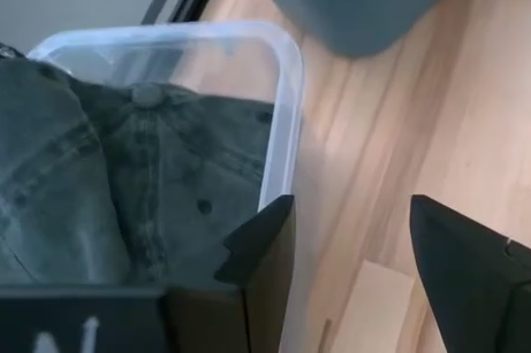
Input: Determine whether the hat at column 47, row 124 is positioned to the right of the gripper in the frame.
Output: no
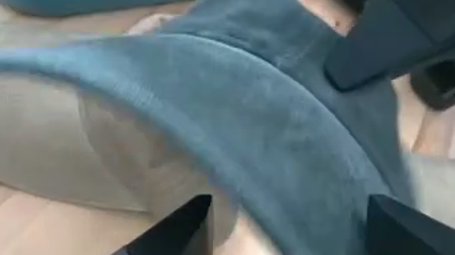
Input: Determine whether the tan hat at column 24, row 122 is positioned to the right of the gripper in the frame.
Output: no
